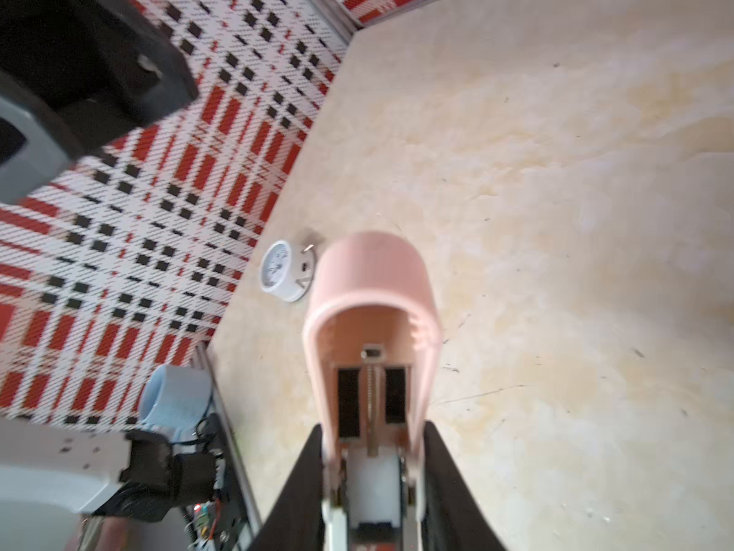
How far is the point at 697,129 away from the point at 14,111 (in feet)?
1.12

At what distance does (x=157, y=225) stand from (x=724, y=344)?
75.8 cm

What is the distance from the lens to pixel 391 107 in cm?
46.1

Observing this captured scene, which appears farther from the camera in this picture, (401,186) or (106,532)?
(106,532)

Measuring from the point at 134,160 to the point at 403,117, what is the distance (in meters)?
0.49

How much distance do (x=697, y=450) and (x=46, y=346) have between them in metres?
0.86

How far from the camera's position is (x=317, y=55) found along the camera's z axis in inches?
26.31

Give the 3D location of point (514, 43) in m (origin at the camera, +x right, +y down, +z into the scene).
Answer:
(0.162, -0.240, 0.333)

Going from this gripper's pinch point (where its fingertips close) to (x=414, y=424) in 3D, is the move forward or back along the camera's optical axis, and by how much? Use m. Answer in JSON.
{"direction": "back", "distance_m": 0.023}

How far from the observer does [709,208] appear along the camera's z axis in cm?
18.9

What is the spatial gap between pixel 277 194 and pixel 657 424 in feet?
2.32

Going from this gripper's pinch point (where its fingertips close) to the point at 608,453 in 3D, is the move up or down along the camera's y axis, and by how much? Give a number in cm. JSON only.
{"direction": "down", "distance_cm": 5.4}

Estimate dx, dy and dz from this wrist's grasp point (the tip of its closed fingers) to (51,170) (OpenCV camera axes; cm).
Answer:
(-10.3, -8.1, 0.5)

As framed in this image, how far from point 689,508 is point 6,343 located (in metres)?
0.87

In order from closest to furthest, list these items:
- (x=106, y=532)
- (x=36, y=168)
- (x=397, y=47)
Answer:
(x=36, y=168) → (x=397, y=47) → (x=106, y=532)

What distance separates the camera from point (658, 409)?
0.18 metres

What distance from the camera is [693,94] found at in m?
0.21

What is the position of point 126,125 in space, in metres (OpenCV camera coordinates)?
(-0.124, -0.072, 0.157)

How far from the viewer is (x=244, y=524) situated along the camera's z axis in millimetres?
409

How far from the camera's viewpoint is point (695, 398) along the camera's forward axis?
0.564 feet

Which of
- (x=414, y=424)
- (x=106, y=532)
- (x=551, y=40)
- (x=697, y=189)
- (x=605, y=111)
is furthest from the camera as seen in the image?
(x=106, y=532)

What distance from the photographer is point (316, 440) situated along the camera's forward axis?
0.279 ft

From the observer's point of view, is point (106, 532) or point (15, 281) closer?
point (15, 281)

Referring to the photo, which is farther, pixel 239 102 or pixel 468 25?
pixel 239 102

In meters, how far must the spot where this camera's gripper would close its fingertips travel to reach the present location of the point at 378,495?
0.02

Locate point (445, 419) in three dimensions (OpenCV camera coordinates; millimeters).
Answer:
(68, 116, 267)

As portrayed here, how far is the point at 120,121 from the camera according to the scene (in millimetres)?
155
